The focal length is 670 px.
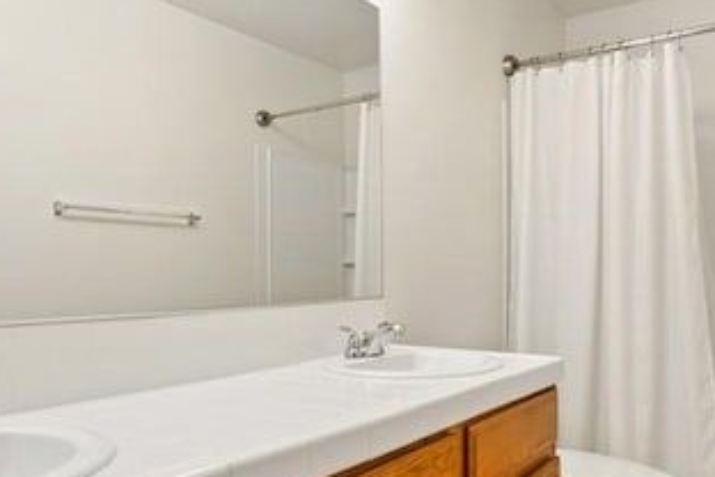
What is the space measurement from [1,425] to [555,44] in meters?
3.24

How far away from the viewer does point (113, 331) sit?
127 cm

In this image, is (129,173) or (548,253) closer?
(129,173)

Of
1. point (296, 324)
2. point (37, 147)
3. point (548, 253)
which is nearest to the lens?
point (37, 147)

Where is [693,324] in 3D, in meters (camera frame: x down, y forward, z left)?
(0.31, 2.53, -1.19)

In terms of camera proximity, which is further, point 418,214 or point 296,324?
point 418,214

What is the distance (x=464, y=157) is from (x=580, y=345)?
861mm

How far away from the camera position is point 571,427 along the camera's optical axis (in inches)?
106

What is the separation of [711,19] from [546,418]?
2.46 metres

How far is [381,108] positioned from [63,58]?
3.53 feet

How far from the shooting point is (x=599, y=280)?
2.70 meters

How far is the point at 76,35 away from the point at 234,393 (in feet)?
2.49

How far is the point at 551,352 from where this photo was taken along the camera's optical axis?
2.75m

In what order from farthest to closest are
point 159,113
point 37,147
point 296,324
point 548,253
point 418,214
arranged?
point 548,253 > point 418,214 > point 296,324 > point 159,113 > point 37,147

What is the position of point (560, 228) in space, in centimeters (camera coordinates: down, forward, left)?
(-4, 278, -80)

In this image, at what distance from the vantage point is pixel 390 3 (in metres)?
2.21

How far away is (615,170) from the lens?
2667mm

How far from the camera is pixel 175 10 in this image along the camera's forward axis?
150cm

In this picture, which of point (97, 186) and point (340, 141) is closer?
point (97, 186)

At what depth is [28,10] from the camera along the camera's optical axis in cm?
119

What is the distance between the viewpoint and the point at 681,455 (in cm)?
251

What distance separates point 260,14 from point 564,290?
1.66 metres

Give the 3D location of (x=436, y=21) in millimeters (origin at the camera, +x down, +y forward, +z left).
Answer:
(-767, 2471, -271)
